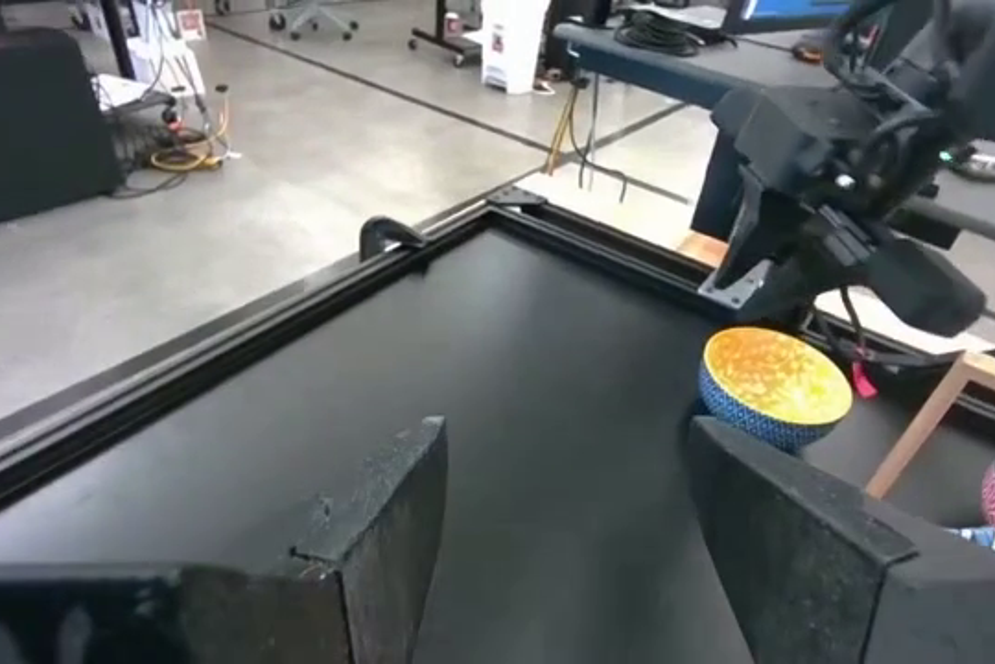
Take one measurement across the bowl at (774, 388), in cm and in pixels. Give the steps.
Real span ≈ 11.8 cm
Edge pixels: (704, 351), (841, 420)
Span in the image = √((841 − 704)² + (420 − 351)²) = 153 px
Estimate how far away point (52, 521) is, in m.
0.385
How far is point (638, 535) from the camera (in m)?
0.422
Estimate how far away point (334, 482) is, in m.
0.432
